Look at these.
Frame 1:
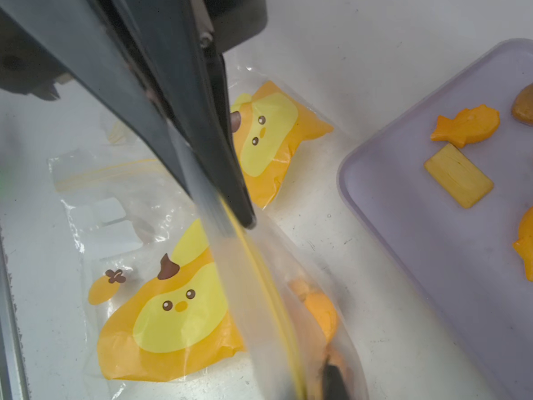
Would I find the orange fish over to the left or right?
Right
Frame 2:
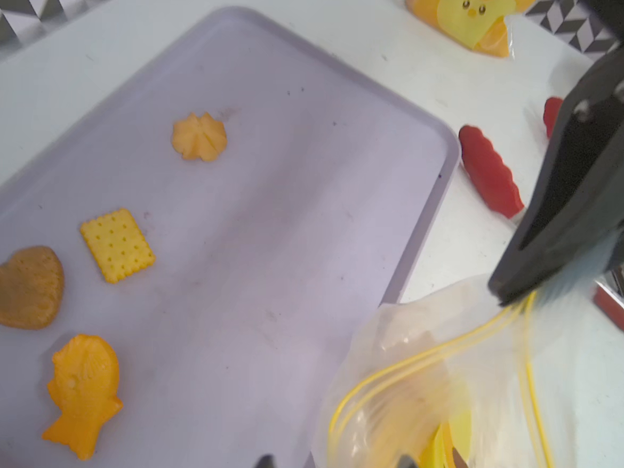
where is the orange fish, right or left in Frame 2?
Left
